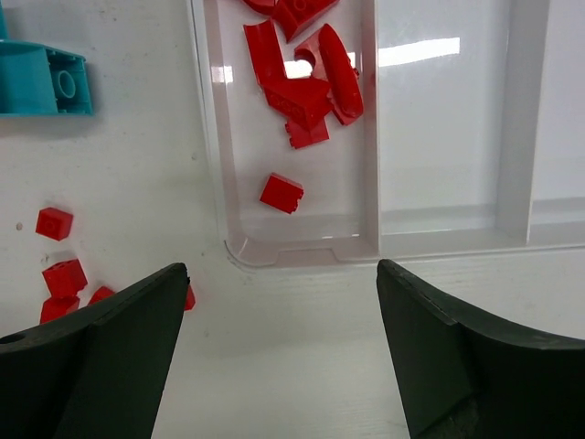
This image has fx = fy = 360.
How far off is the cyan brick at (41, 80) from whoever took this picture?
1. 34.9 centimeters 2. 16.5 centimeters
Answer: 2
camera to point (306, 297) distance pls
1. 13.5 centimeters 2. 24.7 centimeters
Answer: 2
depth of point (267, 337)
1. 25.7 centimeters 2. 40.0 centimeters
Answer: 1
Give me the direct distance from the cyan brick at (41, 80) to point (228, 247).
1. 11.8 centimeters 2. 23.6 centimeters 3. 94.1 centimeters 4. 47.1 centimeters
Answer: 1
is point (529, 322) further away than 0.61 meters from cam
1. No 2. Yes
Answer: 1
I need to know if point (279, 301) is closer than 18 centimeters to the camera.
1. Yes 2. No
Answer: 2
